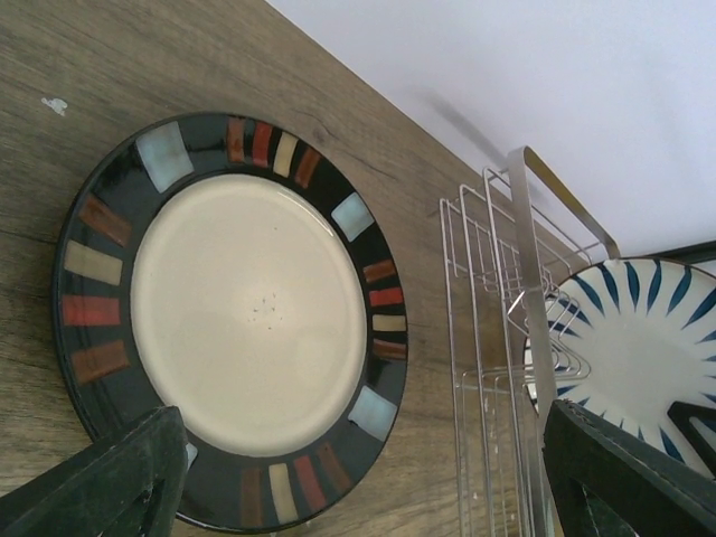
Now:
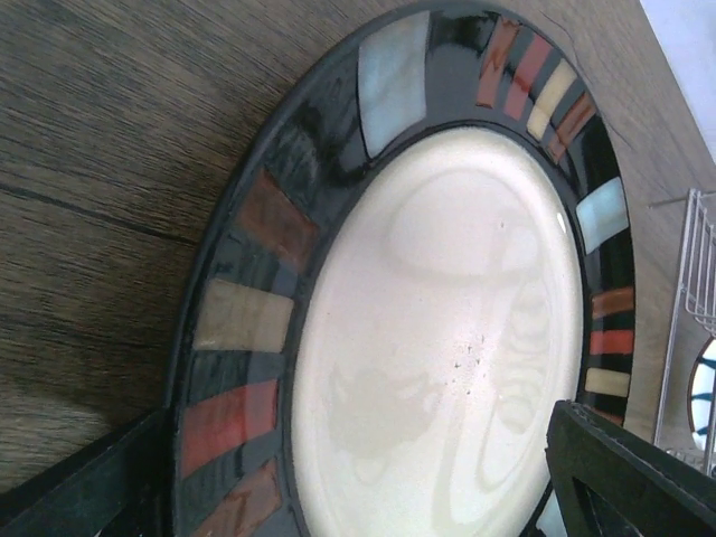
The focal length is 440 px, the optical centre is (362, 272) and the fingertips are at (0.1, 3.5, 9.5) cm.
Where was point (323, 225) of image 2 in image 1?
[135, 225]
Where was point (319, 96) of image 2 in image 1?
[117, 164]
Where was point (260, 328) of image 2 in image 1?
[102, 270]
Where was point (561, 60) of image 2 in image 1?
[282, 133]
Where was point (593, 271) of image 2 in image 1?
[358, 252]
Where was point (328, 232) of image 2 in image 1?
[139, 229]
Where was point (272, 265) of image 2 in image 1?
[104, 241]
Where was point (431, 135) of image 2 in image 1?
[203, 179]
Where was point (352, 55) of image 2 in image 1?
[133, 145]
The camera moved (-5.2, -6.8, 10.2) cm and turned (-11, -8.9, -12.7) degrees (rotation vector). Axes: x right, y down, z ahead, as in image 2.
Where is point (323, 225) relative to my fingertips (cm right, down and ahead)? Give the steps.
Same point in image 1: (135, 225)
Lens distortion: small
Without the rotation = (135, 225) rotated by (11, 8.9, 12.7) degrees = (231, 101)
Disparity in y = 101 − 225 = -124 px
Pixels from centre = 101 − 272 = -171 px
Depth = (focal length × move down − pixels from centre × move ahead) ÷ disparity = (440 × (-6.8) − (-171) × 10.2) ÷ (-124) = (-2992 − (-1744.2)) ÷ (-124) = -1247.8 ÷ (-124) = 10.1 cm
Right of the camera = (x − centre x) × depth ÷ focal length = (323 − 362) × 10.1 ÷ 440 = -0.9 cm
Down from the camera = (y − centre y) × depth ÷ focal length = (225 − 272) × 10.1 ÷ 440 = -1.1 cm
From the fingertips = (right, down, depth) − fingertips = (-0.9, -1.1, 10.1) − (0.1, 3.5, 9.5) = (-1.0, -4.6, 0.6) cm
Would closing now pinch that exact spot? no
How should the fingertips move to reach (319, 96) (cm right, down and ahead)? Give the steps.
Same point in image 1: (117, 164)
Lens distortion: too large to triangulate
Estimated depth ≈ 8.5 cm
Right of the camera = (x − centre x) × depth ÷ focal length = (319 − 362) × 8.5 ÷ 440 = -0.8 cm
Down from the camera = (y − centre y) × depth ÷ focal length = (96 − 272) × 8.5 ÷ 440 = -3.4 cm
From the fingertips = (right, down, depth) − fingertips = (-0.8, -3.4, 8.5) − (0.1, 3.5, 9.5) = (-0.9, -6.9, -1.0) cm
Would closing now pinch that exact spot? no
